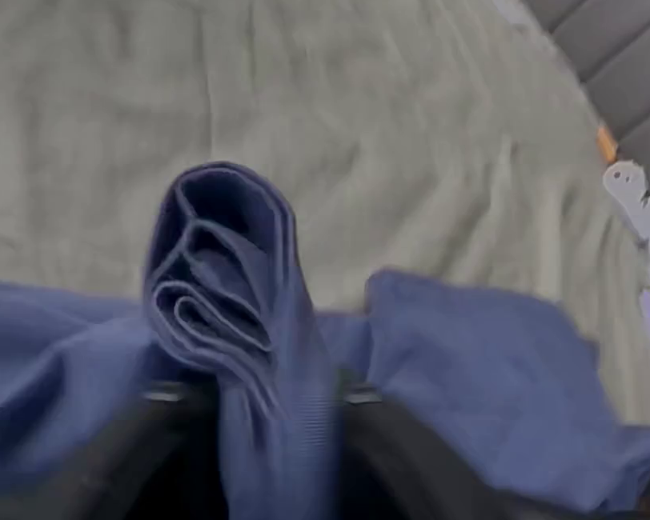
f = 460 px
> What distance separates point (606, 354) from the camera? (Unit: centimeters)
Roughly 38.6cm
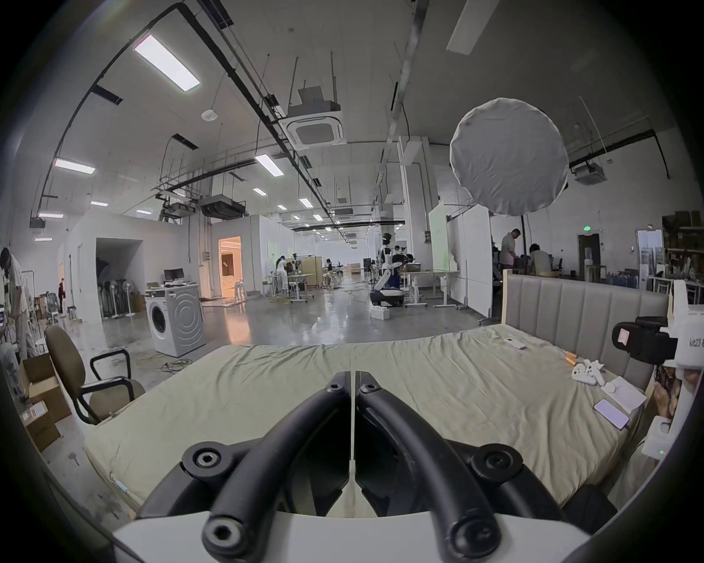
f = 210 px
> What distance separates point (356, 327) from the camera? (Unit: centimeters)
Roughly 317.5cm
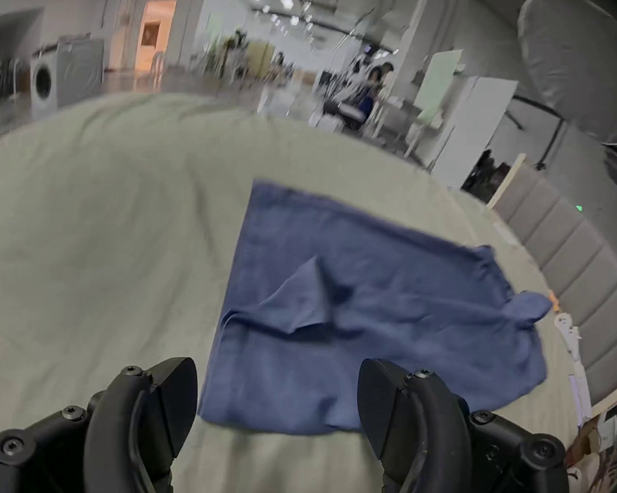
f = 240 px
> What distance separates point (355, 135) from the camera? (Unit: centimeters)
Roughly 343.9cm
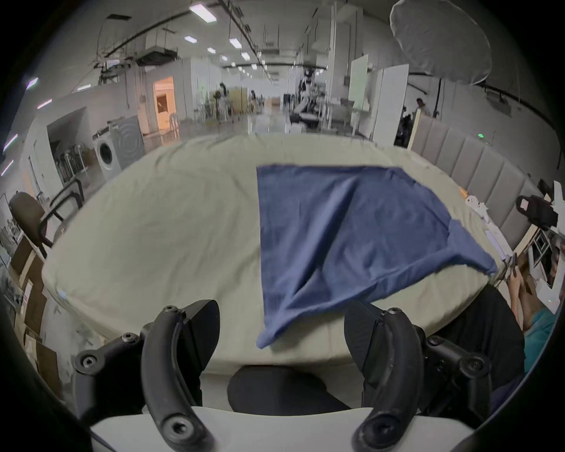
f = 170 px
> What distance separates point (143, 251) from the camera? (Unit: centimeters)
Roughly 25.4cm
